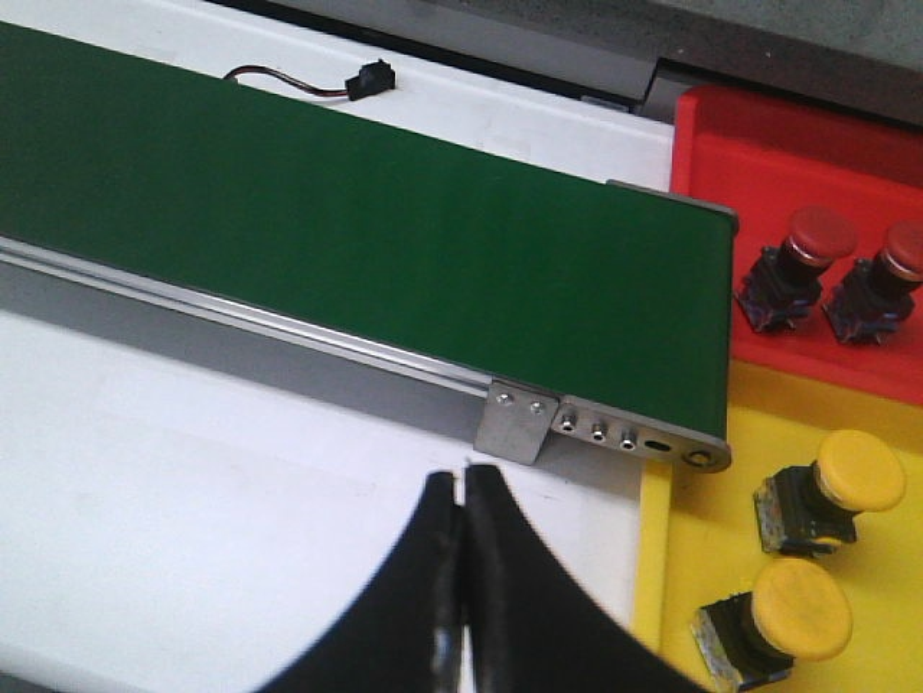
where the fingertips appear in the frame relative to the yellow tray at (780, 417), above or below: below
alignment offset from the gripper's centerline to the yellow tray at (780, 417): right: 18 centimeters; down: 12 centimeters
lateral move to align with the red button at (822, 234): right: 20 centimeters
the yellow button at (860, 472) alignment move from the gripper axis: right: 17 centimeters; down: 10 centimeters
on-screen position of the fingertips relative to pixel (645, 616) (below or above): above
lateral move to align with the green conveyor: left: 2 centimeters
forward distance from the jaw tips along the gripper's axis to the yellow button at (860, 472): 17 centimeters
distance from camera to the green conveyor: 36 centimeters
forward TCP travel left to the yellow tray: 26 centimeters
